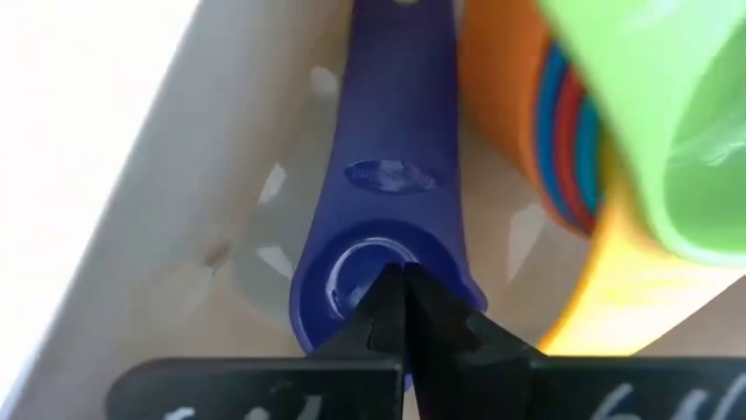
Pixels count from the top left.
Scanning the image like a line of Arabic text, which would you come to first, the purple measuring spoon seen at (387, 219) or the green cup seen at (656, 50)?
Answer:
the green cup
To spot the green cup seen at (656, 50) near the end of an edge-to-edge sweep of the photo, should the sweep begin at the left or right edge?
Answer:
left
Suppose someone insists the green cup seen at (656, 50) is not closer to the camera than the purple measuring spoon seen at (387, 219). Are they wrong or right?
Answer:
wrong
